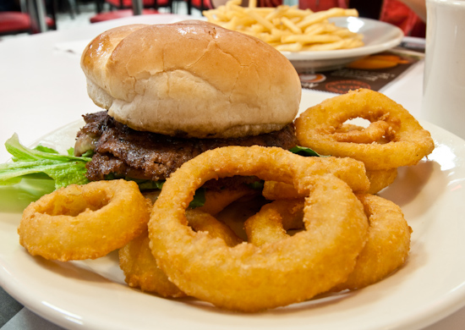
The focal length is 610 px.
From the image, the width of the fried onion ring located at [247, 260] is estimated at 9 cm.
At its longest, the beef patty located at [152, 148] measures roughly 12 cm.
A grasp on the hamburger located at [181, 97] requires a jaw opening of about 11 cm.
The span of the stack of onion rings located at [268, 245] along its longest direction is 18 cm.
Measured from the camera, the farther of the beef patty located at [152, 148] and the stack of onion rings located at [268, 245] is the beef patty.
